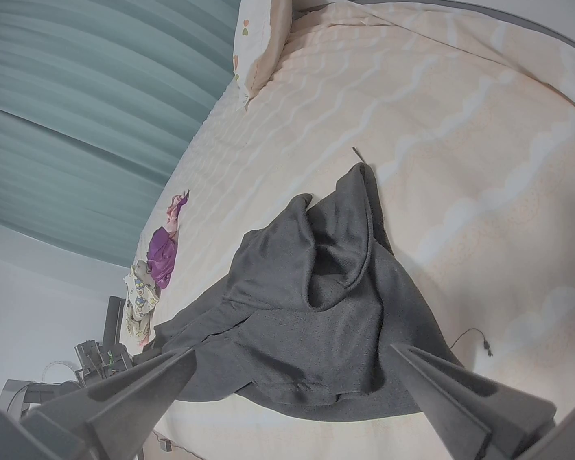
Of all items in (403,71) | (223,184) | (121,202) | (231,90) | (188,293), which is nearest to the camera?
(403,71)

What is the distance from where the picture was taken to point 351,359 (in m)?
0.116

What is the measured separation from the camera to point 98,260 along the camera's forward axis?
221.7 centimetres

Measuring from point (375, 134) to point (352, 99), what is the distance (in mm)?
83

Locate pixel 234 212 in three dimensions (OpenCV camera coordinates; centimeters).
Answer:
(-9.3, -3.1, 36.2)

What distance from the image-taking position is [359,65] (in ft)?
0.825

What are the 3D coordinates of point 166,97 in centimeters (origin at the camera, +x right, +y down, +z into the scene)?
(-84.7, -95.0, 122.7)

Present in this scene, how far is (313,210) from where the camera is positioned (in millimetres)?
191

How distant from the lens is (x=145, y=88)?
1.130 m

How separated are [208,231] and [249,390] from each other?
0.323 m

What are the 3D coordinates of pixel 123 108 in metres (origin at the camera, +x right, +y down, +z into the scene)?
(-1.186, -0.903, 1.174)

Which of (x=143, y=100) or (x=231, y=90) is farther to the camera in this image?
(x=143, y=100)

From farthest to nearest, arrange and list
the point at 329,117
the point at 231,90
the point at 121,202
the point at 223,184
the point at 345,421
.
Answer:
the point at 121,202, the point at 231,90, the point at 223,184, the point at 329,117, the point at 345,421

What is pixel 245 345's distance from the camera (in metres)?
0.193

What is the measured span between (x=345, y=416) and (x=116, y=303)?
315.3 centimetres

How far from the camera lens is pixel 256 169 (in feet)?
1.161

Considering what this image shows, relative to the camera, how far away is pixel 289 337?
162mm

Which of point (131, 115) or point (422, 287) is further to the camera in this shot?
point (131, 115)

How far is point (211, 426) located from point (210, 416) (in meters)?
0.015

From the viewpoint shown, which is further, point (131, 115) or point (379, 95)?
point (131, 115)

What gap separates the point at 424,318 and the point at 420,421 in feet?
0.231

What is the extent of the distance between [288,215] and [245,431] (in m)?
0.249

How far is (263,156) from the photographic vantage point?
35.4cm
